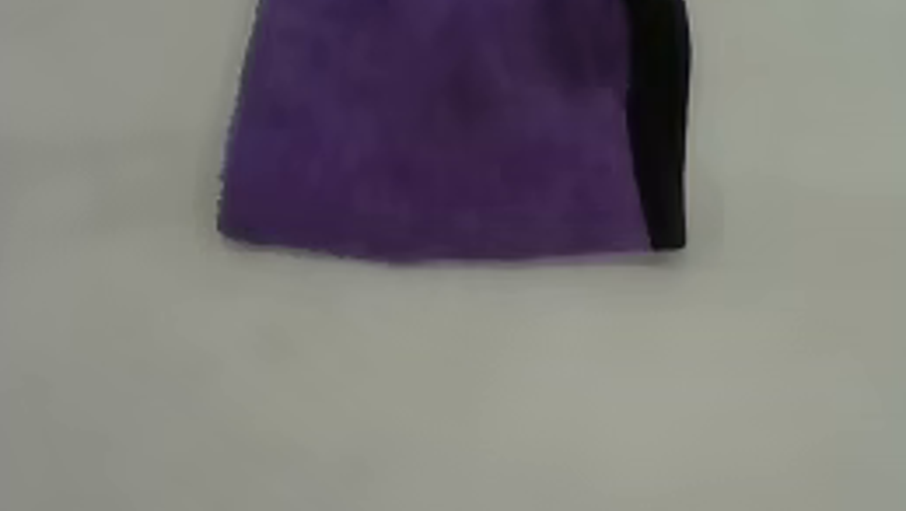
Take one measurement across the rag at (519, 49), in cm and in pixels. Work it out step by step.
Real size ~ 11.7 cm
Opposite edges: (246, 49), (690, 49)
Apparent size = 690 - 246 = 444 px
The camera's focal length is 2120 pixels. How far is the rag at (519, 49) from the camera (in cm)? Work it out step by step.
Distance = focal length * real size / apparent size = 2120 * 11.7 / 444 = 55.9 cm
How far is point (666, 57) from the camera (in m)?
0.56
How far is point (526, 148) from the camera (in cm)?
54.5
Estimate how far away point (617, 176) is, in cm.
54.1
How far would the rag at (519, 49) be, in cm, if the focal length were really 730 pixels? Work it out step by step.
Distance = focal length * real size / apparent size = 730 * 11.7 / 444 = 19.2 cm
